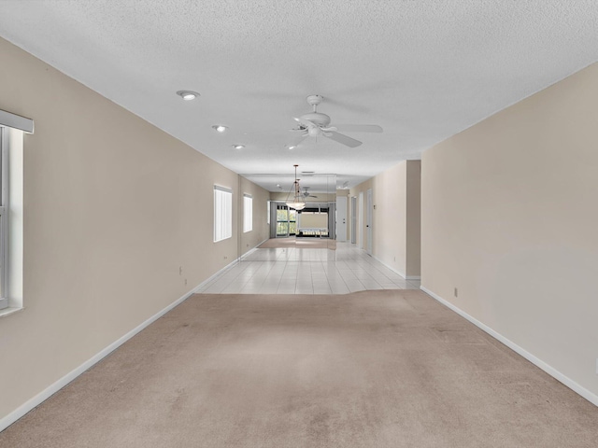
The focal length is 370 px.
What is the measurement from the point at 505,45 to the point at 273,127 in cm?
271

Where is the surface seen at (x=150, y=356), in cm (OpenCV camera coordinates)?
(-133, 119, 333)

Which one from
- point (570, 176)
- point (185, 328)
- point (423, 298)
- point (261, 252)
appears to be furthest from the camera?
point (261, 252)

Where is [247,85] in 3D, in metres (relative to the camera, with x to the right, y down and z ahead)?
(-0.42, -1.13, 3.02)

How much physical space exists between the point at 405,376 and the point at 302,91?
8.16ft

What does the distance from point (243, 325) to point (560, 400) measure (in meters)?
2.98

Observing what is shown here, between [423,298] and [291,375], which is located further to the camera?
[423,298]

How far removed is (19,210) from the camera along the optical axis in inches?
92.7

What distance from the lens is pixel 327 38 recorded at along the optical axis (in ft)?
7.20

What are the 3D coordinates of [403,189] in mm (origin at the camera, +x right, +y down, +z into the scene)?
(2087, -702, 7398)

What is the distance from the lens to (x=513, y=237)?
3.50m

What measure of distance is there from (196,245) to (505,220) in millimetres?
4533

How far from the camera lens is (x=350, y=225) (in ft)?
46.5

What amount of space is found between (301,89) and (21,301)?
2.52 m

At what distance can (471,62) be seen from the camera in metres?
2.55

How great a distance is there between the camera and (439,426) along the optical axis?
7.38 ft

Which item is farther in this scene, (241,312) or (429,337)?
(241,312)

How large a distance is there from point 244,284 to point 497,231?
4323mm

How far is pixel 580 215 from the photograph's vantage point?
2.66 meters

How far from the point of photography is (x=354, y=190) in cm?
1371

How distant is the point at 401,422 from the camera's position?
229 cm

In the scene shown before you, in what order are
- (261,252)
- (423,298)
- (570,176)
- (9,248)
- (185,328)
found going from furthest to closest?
(261,252)
(423,298)
(185,328)
(570,176)
(9,248)

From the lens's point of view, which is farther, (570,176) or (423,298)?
(423,298)
